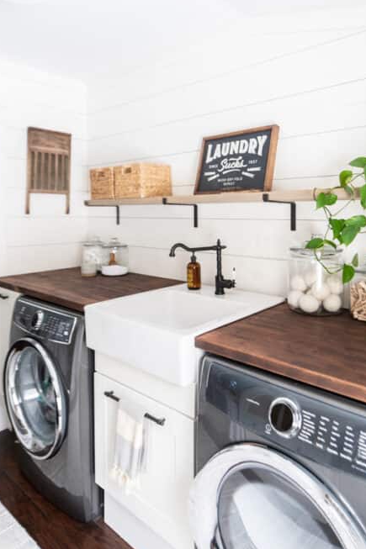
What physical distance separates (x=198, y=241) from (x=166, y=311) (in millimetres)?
434

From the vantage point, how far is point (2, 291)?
2.44 m

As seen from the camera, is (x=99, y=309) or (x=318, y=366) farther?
(x=99, y=309)

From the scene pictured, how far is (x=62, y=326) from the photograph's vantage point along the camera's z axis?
181cm

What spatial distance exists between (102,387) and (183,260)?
0.84 m

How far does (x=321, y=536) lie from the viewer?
977 millimetres

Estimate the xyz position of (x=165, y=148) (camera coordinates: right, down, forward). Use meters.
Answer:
(-0.10, -0.76, 2.27)

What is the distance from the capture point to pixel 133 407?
60.9 inches

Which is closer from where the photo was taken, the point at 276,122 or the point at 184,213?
the point at 276,122

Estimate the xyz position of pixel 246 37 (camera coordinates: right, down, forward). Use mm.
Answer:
(307, -1162, 1776)

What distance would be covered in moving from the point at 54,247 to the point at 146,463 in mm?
1725

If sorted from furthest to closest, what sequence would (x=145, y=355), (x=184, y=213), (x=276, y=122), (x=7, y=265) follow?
(x=7, y=265) > (x=184, y=213) > (x=276, y=122) > (x=145, y=355)

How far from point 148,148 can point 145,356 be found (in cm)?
146

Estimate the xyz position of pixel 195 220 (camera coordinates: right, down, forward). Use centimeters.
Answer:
(7, -30, 213)

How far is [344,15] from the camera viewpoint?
1423 mm

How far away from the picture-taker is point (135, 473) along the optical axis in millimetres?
1552

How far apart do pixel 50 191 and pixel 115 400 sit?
164cm

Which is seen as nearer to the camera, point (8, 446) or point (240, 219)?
point (240, 219)

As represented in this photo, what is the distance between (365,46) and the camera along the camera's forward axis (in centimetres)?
139

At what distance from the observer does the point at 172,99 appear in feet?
7.17

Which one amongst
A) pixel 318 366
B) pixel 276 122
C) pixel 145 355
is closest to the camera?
pixel 318 366

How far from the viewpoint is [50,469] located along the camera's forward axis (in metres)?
2.00

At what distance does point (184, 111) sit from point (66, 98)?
3.50ft
